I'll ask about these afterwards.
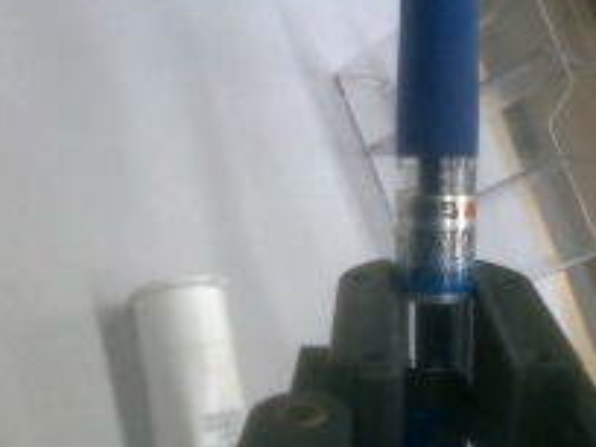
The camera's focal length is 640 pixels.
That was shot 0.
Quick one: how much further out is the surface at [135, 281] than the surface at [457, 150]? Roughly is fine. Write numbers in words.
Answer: Ten centimetres.
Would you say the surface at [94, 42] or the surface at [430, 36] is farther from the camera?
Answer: The surface at [94, 42].
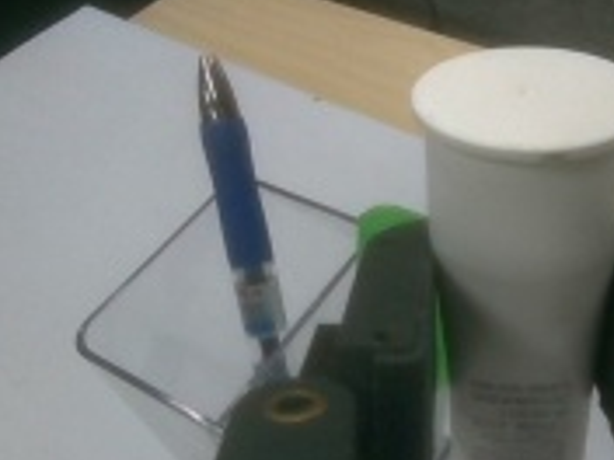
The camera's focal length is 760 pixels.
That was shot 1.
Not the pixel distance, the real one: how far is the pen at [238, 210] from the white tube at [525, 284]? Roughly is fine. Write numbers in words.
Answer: Thirteen centimetres.
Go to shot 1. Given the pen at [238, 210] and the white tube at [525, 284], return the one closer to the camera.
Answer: The white tube.
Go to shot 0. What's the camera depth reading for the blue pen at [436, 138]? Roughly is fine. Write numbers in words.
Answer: Nine centimetres.
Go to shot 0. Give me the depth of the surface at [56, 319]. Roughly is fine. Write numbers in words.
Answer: Seventeen centimetres.
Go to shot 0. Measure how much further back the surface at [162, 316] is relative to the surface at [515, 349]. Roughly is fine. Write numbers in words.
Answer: Nine centimetres.
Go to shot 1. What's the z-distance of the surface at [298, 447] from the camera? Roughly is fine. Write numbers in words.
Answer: Six centimetres.
